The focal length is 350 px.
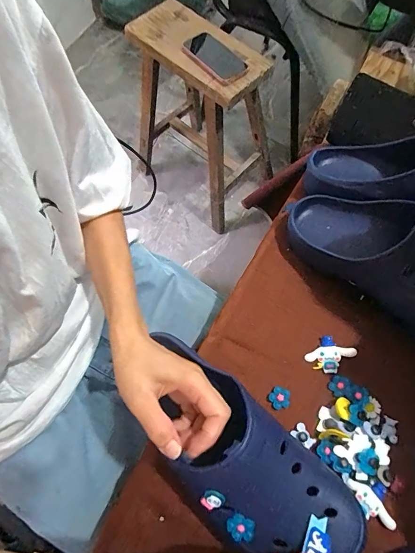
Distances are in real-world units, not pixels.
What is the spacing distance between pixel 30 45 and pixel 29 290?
195 mm

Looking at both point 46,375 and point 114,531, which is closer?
point 114,531

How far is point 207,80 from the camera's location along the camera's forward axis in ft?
2.633

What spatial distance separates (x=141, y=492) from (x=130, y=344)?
0.181 metres

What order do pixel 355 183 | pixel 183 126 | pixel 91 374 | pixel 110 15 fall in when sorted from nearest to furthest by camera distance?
pixel 355 183 → pixel 91 374 → pixel 183 126 → pixel 110 15

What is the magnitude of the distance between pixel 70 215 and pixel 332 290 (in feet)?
1.071

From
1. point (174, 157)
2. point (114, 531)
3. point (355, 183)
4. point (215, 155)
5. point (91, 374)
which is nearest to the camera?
point (114, 531)

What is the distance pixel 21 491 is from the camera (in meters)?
0.474

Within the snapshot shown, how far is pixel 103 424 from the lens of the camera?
1.651 feet

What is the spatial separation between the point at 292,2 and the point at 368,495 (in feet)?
3.522

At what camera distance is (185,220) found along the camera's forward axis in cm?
125.4

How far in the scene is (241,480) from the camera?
328 millimetres

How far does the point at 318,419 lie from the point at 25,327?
33.7 centimetres

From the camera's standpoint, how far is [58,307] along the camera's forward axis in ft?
1.283

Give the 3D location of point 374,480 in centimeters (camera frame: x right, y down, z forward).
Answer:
(17.9, 21.8, 37.3)

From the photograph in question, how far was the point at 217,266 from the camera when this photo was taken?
119.2 centimetres

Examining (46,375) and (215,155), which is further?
(215,155)

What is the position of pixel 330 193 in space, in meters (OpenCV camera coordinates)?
(0.162, -0.110, 0.454)

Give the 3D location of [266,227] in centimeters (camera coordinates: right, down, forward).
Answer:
(20.6, -17.0, 119.7)

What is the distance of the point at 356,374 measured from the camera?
17.26 inches

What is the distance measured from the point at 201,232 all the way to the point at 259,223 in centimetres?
20.9

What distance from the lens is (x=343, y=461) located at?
372 millimetres

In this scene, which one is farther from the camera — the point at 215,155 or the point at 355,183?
the point at 215,155
